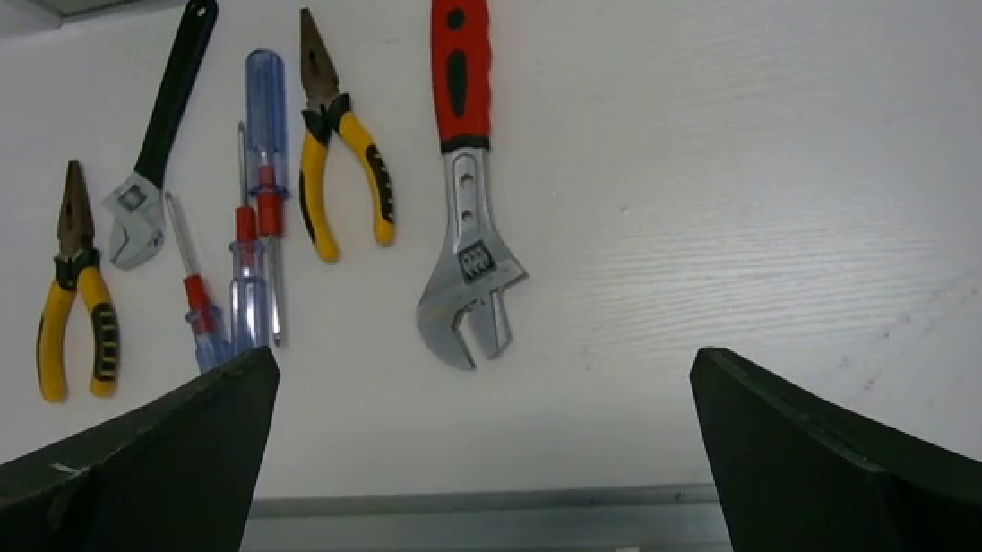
Hey, can you tell whether the gripper is left or right of the screwdriver @ (264, 67) in this picture? -> right
Which side of the frame must the pliers @ (328, 113) be shifted toward so it is in line with the gripper? -> right
